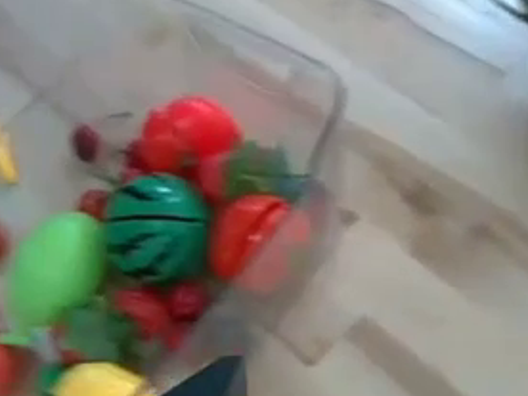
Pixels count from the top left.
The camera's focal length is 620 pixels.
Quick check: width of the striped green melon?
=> about 5.5 cm
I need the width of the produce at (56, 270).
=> about 5.3 cm
